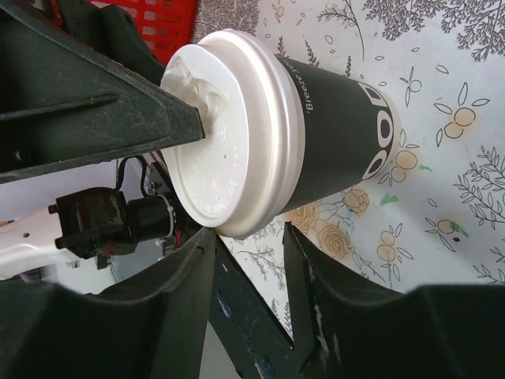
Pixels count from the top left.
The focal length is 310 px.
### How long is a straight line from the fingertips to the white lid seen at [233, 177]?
40 millimeters

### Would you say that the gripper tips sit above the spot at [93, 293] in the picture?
yes

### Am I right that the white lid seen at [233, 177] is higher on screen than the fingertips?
yes

